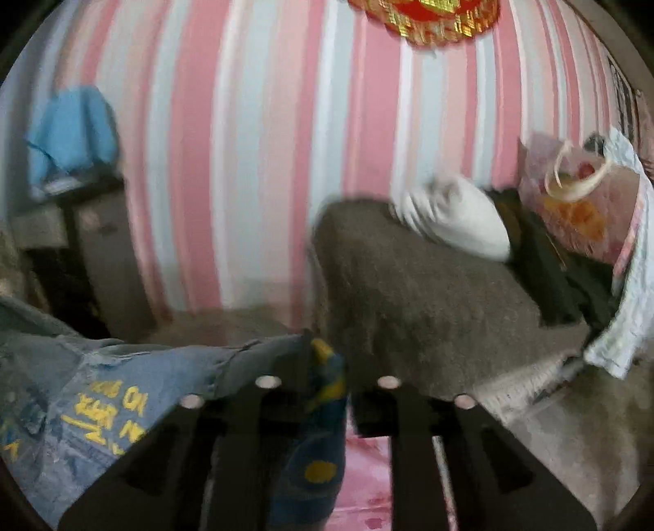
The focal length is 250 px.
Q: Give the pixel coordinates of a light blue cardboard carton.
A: I don't see the light blue cardboard carton anywhere in the frame.
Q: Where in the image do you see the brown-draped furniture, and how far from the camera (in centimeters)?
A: column 408, row 278, 36.6 centimeters
